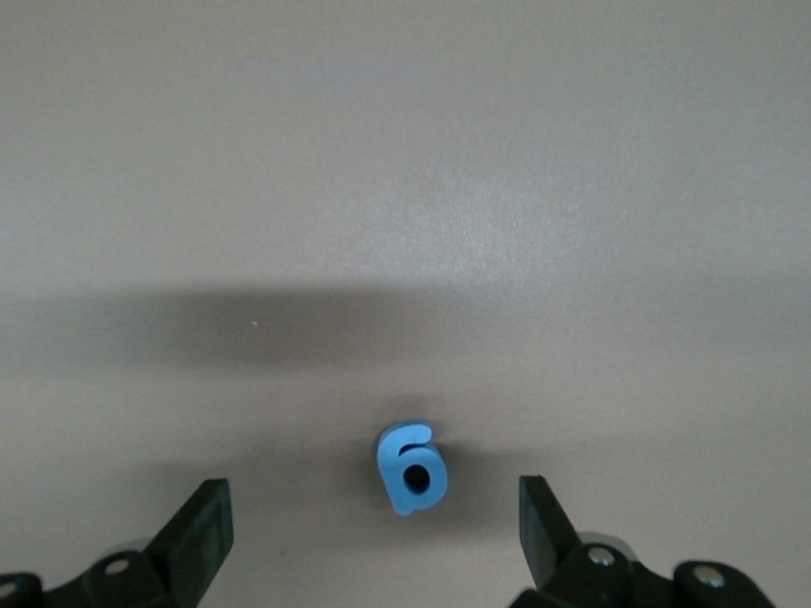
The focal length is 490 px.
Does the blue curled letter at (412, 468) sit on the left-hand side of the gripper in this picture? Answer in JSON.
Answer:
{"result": false}
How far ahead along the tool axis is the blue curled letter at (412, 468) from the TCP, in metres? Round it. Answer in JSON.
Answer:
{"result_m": 0.03}
